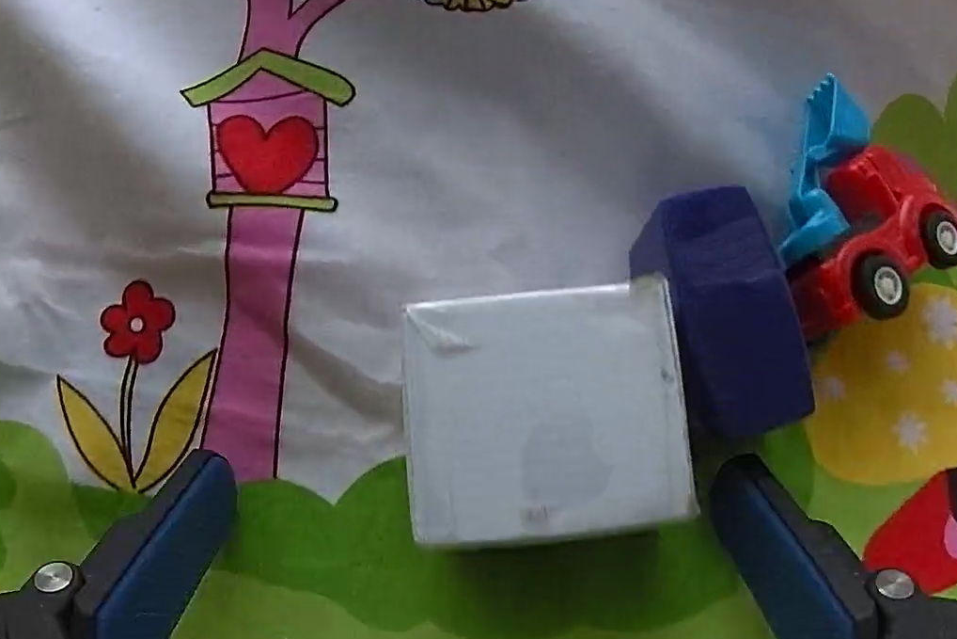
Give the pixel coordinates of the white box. (x=548, y=418)
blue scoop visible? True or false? true
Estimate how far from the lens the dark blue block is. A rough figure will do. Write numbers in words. ten centimetres
